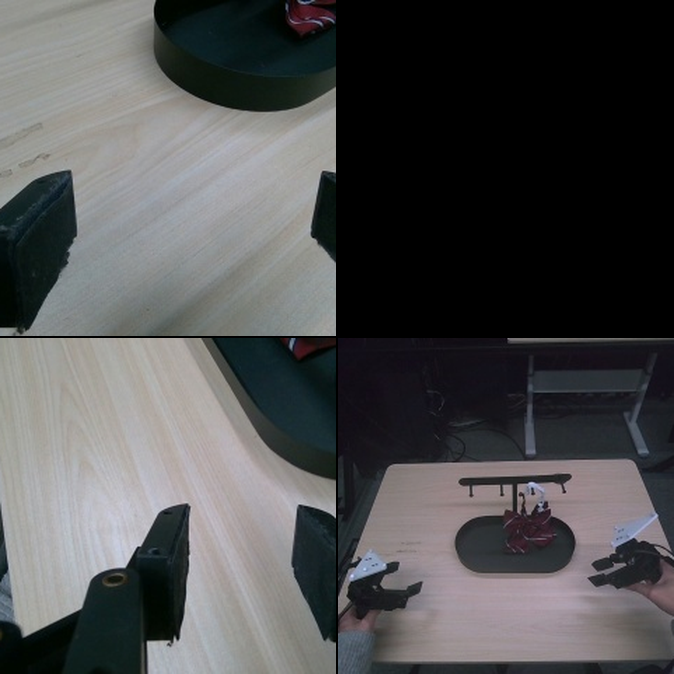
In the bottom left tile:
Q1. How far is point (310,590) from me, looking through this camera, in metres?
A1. Point (310,590) has a depth from the camera of 0.082 metres.

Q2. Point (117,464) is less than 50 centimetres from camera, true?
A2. yes

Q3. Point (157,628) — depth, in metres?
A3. In this image, the depth of point (157,628) is roughly 0.076 metres.

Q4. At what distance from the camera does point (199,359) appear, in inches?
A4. Point (199,359) appears at a camera distance of 9.8 inches.

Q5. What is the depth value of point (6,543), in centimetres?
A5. Seen from the camera, point (6,543) lies at a depth of 23.6 centimetres.

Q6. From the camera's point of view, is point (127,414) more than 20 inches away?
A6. no

